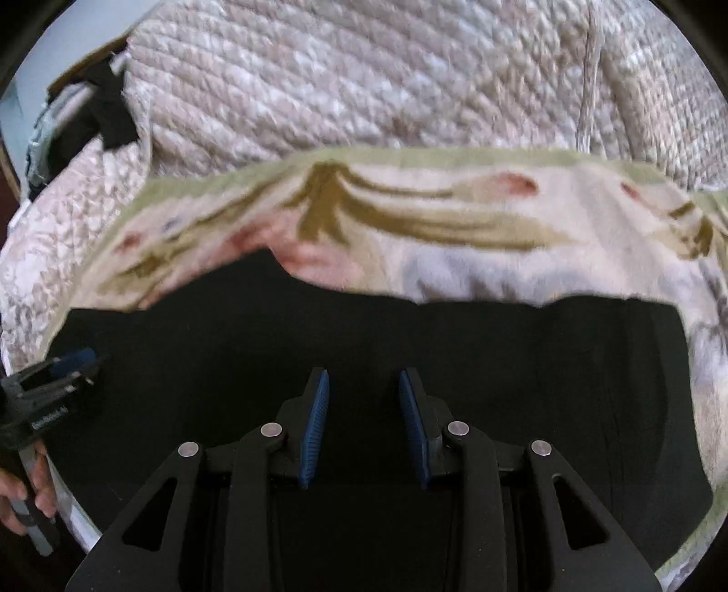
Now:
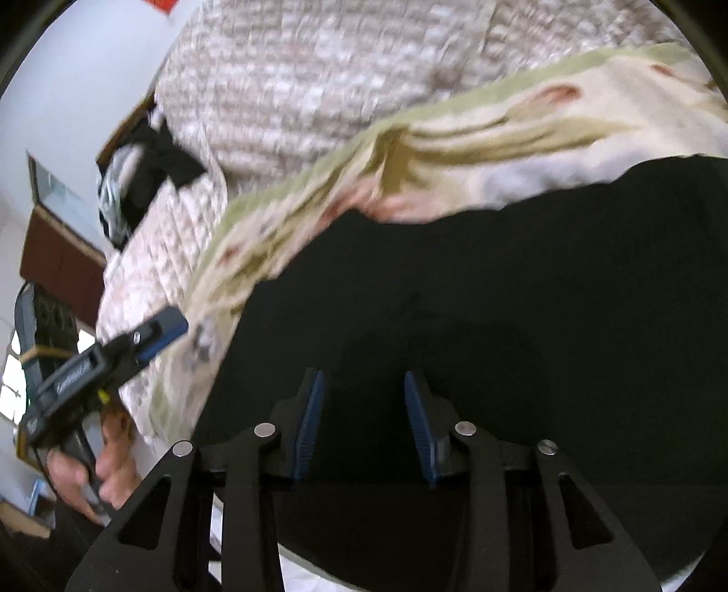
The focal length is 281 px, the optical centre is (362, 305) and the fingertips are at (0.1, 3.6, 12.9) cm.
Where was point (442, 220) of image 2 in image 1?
[354, 295]
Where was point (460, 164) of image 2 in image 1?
[387, 229]
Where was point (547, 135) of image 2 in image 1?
[488, 227]
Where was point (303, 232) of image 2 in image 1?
[205, 249]
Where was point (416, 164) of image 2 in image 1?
[341, 212]
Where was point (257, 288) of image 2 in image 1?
[149, 297]
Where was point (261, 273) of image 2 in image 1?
[153, 279]
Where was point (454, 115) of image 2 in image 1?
[399, 170]
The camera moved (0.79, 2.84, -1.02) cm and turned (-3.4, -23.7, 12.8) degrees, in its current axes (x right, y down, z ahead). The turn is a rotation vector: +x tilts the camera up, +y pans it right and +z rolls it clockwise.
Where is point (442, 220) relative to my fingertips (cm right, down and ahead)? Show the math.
Same point in image 1: (354, 295)
Lens distortion: too large to triangulate
Depth by eye ≈ 14.2 cm
Right of the camera ≈ 4.3 cm
Down from the camera ≈ -4.6 cm
Offset = (right, down, depth) − fingertips = (4.3, -4.6, 14.2) − (0.1, 3.6, 12.9) = (4.2, -8.2, 1.3) cm
Between the fingers? no
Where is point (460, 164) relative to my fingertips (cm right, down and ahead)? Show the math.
Same point in image 1: (387, 229)
Lens distortion: too large to triangulate
Depth by eye ≈ 17.9 cm
Right of the camera ≈ 7.2 cm
Down from the camera ≈ -10.4 cm
Offset = (right, down, depth) − fingertips = (7.2, -10.4, 17.9) − (0.1, 3.6, 12.9) = (7.1, -14.0, 5.0) cm
Between the fingers? no
